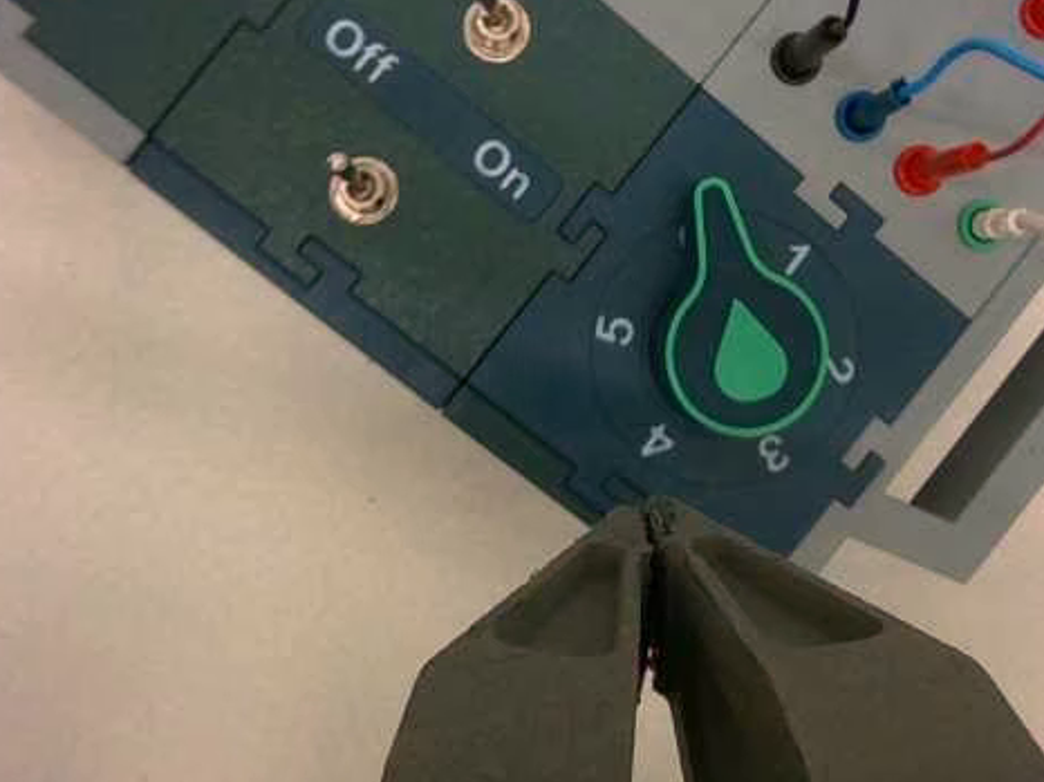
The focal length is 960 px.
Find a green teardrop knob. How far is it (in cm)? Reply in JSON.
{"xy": [740, 337], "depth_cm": 23.7}
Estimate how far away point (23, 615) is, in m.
0.324
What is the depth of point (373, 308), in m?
0.247
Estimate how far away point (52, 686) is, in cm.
32.7
